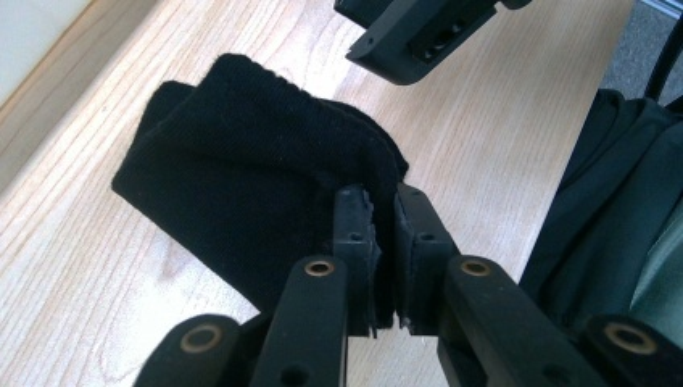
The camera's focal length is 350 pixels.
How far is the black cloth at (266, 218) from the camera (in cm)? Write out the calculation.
Real size ≈ 5.6 cm
Edge pixels: (234, 286), (322, 100)
Size in the image = √((322 - 234)² + (286 - 100)²) = 206 px
Distance = focal length × real size / size in the image = 350 × 5.6 / 206 = 9.5 cm
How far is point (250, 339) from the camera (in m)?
0.060
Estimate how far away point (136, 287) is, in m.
0.137
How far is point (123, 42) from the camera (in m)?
0.155
